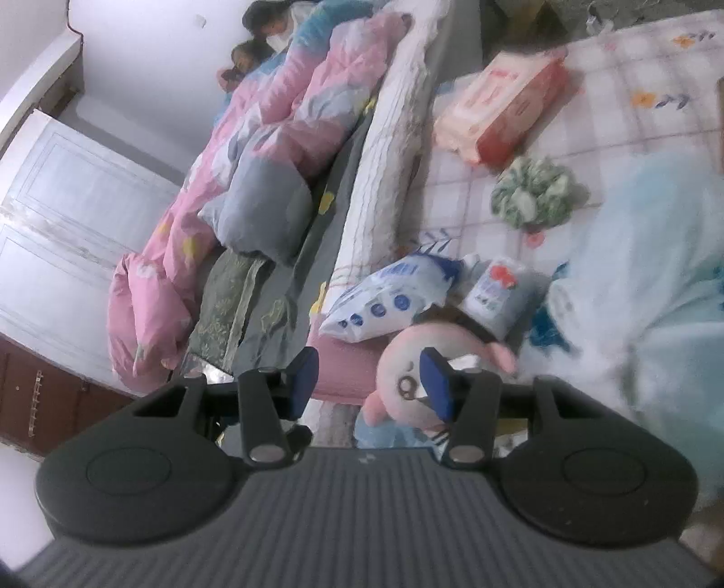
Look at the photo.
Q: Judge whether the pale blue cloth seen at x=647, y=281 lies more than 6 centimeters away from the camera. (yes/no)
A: yes
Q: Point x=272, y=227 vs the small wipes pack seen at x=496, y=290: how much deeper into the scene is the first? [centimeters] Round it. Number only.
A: 33
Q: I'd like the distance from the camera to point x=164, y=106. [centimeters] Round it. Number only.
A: 286
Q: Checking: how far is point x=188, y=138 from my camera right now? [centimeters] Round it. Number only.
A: 335
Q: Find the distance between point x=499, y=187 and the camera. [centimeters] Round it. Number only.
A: 35
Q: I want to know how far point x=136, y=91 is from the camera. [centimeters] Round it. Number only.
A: 263
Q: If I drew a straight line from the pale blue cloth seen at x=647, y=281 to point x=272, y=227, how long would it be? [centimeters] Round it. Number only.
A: 58
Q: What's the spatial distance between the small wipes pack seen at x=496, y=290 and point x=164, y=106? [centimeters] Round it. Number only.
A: 396
